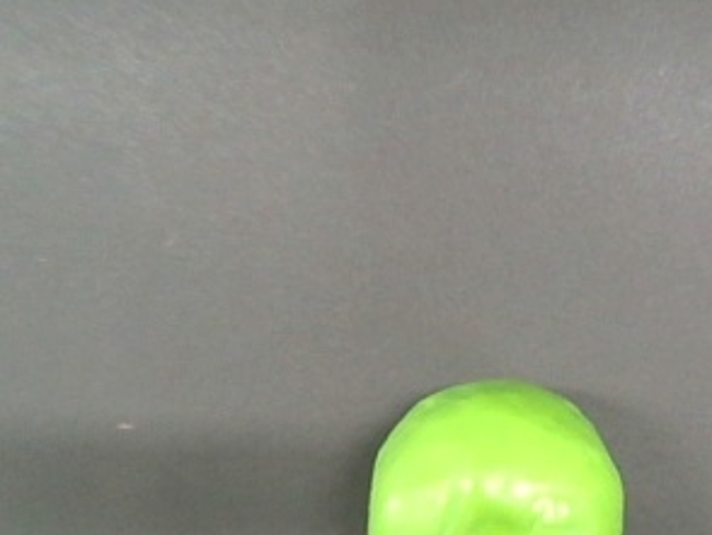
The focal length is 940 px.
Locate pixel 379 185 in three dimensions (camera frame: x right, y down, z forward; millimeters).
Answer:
(8, -27, 312)

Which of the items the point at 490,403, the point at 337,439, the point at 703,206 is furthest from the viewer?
the point at 337,439

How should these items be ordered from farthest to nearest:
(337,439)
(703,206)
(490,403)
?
(337,439) → (703,206) → (490,403)

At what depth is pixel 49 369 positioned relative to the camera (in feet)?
1.08

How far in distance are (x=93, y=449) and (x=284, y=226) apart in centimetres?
9.9

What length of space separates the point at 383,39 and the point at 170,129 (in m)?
0.08

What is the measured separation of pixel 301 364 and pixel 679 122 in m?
0.15

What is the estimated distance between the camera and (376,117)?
1.024 ft

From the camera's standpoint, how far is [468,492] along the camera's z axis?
9.31 inches

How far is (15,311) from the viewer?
0.33 meters

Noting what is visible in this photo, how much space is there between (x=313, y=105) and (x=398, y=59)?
0.03 meters

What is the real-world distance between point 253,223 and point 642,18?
0.14m

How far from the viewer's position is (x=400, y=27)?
0.31 metres

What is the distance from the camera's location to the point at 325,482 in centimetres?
31.6

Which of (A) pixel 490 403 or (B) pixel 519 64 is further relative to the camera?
(B) pixel 519 64

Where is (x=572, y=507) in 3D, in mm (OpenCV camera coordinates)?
(56, 62, 235)

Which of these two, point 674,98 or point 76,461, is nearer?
point 674,98

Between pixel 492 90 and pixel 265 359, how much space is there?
11.6cm

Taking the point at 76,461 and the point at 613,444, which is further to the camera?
the point at 76,461

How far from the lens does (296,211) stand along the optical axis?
0.32 meters

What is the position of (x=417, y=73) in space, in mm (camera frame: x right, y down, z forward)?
(21, -63, 310)

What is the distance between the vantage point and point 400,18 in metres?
0.31

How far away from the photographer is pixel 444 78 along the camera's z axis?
0.31 metres
